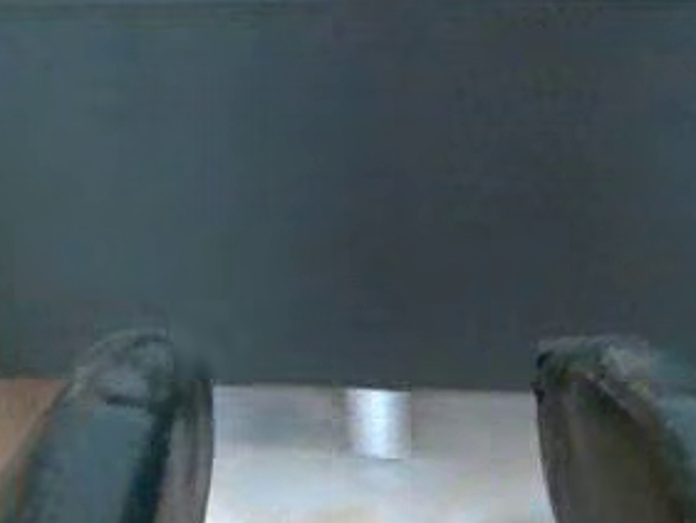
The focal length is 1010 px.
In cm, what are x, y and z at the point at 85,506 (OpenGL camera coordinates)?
(-1.7, -1.6, -6.3)

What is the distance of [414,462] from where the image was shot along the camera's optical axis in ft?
3.153

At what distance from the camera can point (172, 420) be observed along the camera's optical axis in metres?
0.074

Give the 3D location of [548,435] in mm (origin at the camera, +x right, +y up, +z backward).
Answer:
(20, -17, -100)

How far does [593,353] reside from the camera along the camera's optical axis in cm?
8.9

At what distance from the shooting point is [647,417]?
74mm

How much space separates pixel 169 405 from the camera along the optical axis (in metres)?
0.076

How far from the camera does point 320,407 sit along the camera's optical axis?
3.343ft

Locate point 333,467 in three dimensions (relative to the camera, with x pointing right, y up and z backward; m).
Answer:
(-0.015, -0.200, -0.964)

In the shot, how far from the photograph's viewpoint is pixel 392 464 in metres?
0.960

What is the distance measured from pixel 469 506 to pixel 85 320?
406 mm

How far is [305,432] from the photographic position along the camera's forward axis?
3.268ft

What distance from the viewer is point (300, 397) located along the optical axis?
1.030 metres
